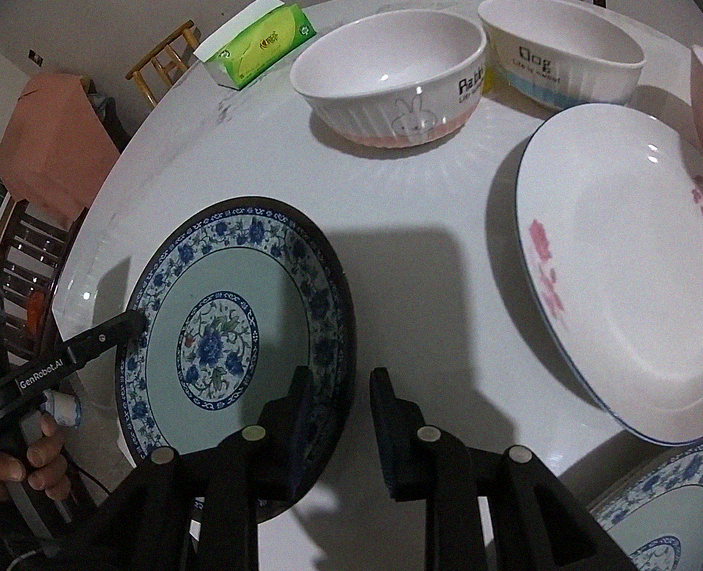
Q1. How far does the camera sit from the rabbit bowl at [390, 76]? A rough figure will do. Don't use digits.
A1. one hundred seventy-nine millimetres

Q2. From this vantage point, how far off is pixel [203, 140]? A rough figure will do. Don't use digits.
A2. two hundred eighty-four millimetres

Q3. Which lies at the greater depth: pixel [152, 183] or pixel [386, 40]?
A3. pixel [152, 183]

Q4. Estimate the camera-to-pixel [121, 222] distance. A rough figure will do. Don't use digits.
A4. three hundred ten millimetres

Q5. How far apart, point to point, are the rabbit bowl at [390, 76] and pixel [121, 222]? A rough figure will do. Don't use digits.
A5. three hundred sixty millimetres

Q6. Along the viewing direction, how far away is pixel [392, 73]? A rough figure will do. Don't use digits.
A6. one hundred seventy-eight millimetres

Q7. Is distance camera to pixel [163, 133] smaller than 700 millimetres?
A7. yes

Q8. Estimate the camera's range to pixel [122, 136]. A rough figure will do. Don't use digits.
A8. one thousand seven hundred ninety-five millimetres

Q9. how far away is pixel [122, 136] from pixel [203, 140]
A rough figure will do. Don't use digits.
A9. two thousand five hundred sixty-three millimetres

